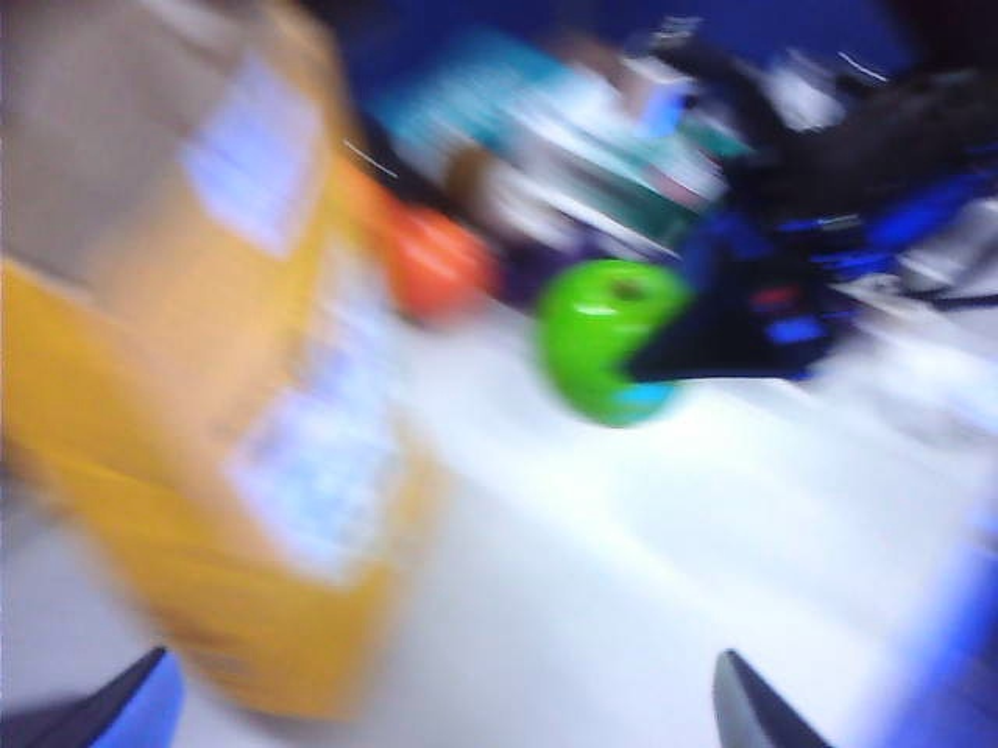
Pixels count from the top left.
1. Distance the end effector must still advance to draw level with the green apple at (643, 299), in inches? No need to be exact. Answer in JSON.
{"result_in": 9}
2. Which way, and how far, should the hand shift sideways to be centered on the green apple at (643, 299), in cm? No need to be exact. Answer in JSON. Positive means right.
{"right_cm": 6}
